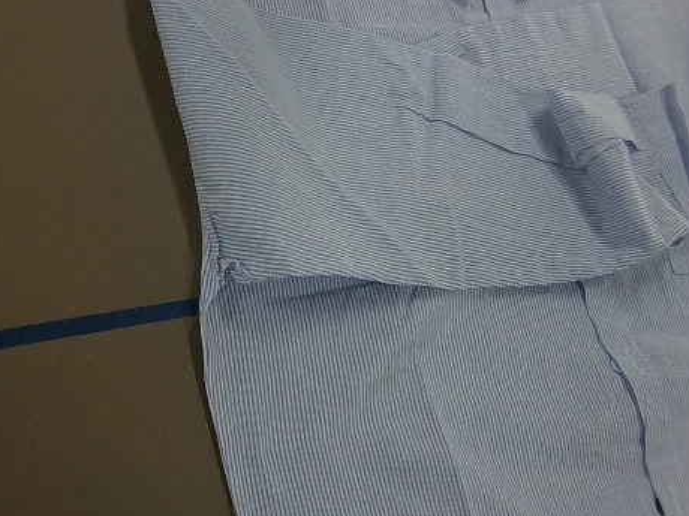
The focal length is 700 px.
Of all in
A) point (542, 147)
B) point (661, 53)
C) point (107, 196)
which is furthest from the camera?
point (661, 53)

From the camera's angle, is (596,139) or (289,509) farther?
(596,139)

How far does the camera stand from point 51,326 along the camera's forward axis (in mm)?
366

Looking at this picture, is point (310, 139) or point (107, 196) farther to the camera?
point (310, 139)

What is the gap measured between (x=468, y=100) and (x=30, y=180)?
297mm

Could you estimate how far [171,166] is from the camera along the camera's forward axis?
16.57 inches

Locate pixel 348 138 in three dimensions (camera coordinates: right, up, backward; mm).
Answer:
(2, 79, -458)

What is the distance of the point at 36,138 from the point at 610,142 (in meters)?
0.38

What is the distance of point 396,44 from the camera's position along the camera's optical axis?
49.9 cm

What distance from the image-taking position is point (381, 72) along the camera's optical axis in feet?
1.59

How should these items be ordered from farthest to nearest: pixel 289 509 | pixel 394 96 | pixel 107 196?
1. pixel 394 96
2. pixel 107 196
3. pixel 289 509

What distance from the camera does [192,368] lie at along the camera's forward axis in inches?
15.12

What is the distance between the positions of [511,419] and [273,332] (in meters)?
0.16

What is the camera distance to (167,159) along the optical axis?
421 mm

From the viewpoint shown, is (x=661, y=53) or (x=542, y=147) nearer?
(x=542, y=147)

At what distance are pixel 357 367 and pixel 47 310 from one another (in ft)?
0.58

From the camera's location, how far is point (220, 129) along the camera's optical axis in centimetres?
42.5

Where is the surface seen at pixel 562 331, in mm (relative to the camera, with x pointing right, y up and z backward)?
(145, -49, -468)

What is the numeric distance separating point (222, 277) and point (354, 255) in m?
0.08

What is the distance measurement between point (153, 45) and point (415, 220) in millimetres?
202

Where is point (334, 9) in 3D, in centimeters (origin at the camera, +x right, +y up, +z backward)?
(-0.7, 17.6, -49.6)

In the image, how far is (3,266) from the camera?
368mm

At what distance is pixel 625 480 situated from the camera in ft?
1.46
